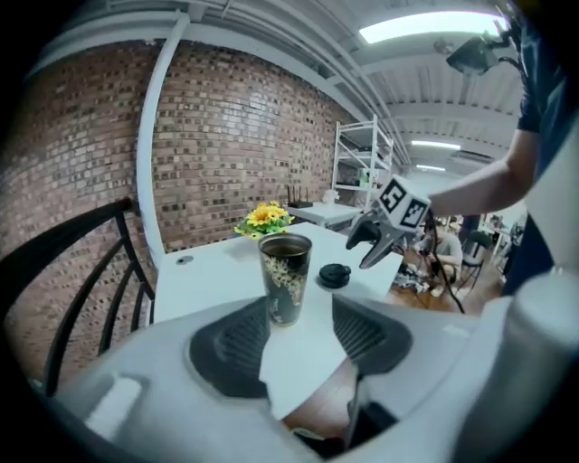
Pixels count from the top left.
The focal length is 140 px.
Seen from the camera, the cup at pixel (285, 278) lies at a depth of eighteen centimetres.
A string stretched from the spot at (275, 326) to the spot at (284, 146) would measure one hundred fifty-one centimetres.
Seen from the camera, the spot at (324, 343) lies at a depth of twenty centimetres.
